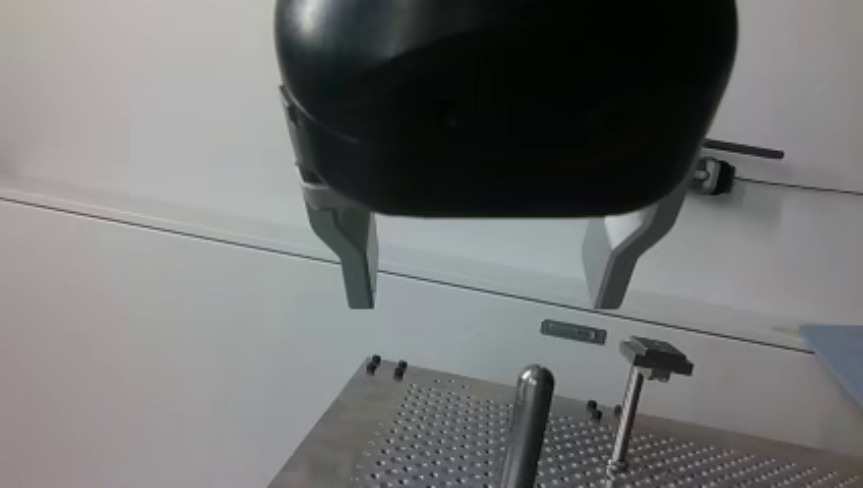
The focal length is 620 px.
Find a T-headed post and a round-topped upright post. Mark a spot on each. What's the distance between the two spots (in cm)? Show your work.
T-headed post: pixel (654, 360), depth ≈ 46.4 cm
Round-topped upright post: pixel (530, 407), depth ≈ 19.6 cm
Offset in the image plane ≈ 13.5 cm
Depth offset = 46.4 − 19.6 = 26.8 cm
Straight-line distance = √(offset in the image plane² + depth offset²) = √(13.5² + 26.8²) = 30.0 cm
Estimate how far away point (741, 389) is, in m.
1.113
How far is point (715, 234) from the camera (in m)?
1.320
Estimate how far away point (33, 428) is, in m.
1.281
